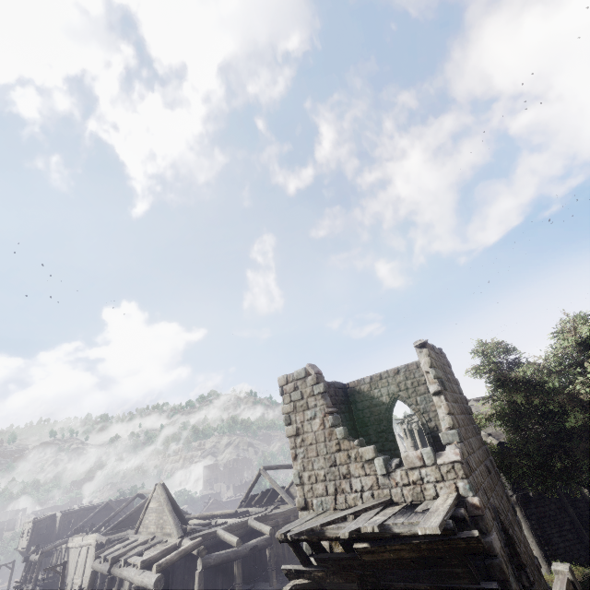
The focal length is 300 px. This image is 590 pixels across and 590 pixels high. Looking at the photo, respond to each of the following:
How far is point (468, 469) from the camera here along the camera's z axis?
866 cm

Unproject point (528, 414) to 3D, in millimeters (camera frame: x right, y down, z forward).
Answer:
(9729, 4970, 12281)

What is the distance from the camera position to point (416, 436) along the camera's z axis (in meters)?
26.5

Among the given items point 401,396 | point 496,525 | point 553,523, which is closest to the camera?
point 496,525

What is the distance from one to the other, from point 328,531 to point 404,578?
211cm

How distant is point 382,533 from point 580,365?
1323cm

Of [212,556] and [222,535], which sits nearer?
[212,556]

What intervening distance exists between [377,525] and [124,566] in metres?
18.6

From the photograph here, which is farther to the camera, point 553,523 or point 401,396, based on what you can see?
point 553,523

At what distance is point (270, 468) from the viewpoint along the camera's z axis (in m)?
28.0

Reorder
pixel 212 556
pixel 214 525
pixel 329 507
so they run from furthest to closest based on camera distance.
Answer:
pixel 214 525 → pixel 212 556 → pixel 329 507

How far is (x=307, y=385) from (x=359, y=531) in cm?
532

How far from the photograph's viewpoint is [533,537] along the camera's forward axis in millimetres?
16953

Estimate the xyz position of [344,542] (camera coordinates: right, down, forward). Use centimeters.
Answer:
(134, 671, 799)

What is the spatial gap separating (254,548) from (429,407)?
13.5m

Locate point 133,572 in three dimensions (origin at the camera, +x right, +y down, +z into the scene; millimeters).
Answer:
(-8728, 14994, 15914)

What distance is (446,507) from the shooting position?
23.7 feet

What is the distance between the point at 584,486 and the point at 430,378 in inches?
390

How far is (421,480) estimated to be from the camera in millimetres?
8789

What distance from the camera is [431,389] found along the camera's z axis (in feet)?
34.9

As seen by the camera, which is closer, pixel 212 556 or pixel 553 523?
pixel 212 556

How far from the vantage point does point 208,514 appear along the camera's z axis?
25.7m

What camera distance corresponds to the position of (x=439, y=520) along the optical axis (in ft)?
21.4
